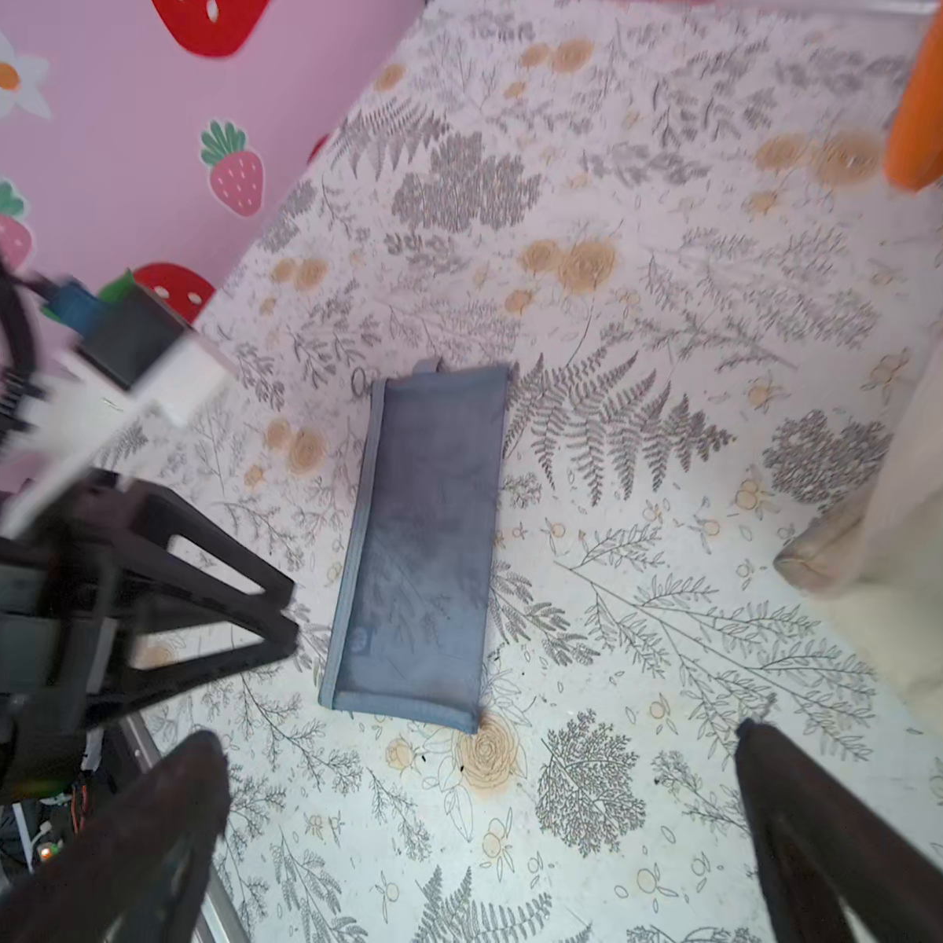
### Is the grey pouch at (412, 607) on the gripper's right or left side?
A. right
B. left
B

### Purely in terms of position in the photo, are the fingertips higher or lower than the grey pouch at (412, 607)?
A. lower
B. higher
A

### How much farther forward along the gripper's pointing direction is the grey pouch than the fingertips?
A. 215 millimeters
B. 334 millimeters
A

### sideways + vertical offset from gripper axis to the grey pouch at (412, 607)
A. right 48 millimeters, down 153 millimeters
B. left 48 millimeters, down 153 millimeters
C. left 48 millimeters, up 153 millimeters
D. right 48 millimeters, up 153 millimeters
B

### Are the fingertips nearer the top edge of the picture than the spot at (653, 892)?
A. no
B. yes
B

